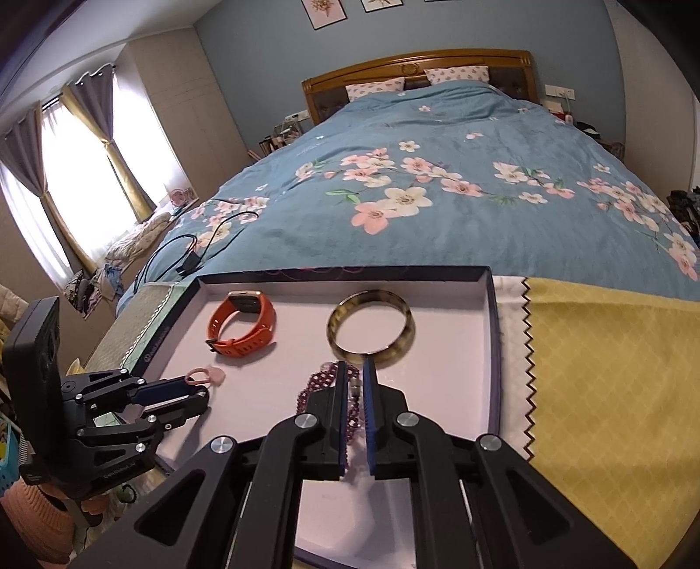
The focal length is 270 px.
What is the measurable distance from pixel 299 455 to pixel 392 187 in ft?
1.63

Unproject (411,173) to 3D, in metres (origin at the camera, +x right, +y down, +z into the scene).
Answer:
(0.131, -0.280, 0.523)

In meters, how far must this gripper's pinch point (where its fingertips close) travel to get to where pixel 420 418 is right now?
0.06

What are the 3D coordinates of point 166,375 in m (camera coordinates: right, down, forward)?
(-0.191, 0.075, 0.223)

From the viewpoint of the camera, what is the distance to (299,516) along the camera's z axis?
0.12m

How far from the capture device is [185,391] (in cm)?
18.2

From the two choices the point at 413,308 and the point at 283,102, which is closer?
the point at 413,308

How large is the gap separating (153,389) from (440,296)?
9.35 inches

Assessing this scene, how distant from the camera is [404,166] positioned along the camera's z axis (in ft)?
1.91

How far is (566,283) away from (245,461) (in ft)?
0.73

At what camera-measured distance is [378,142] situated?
0.69 metres

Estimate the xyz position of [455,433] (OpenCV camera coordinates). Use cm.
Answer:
(5.7, 7.1, 12.7)

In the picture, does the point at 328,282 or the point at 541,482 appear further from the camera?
the point at 328,282

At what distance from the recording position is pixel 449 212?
0.39 metres

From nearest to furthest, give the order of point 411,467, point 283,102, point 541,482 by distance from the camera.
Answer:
point 541,482 < point 411,467 < point 283,102

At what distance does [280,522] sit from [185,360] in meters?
0.24

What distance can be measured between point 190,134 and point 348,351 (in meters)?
2.68

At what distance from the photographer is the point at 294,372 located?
18.7 cm

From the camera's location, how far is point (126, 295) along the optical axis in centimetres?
78.0

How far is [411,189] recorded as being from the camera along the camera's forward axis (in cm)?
46.2

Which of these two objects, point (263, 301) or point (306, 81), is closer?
point (263, 301)

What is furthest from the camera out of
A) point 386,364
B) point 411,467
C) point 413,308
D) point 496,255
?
point 496,255

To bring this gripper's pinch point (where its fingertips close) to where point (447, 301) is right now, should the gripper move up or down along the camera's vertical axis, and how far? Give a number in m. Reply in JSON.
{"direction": "up", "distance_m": 0.038}

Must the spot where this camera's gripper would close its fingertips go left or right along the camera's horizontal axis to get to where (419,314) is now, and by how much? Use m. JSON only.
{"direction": "right", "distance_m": 0.048}

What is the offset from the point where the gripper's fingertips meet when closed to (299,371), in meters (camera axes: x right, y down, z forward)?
(-0.038, 0.013, 0.057)

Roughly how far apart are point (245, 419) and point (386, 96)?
190.4 centimetres

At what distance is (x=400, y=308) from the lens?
0.20m
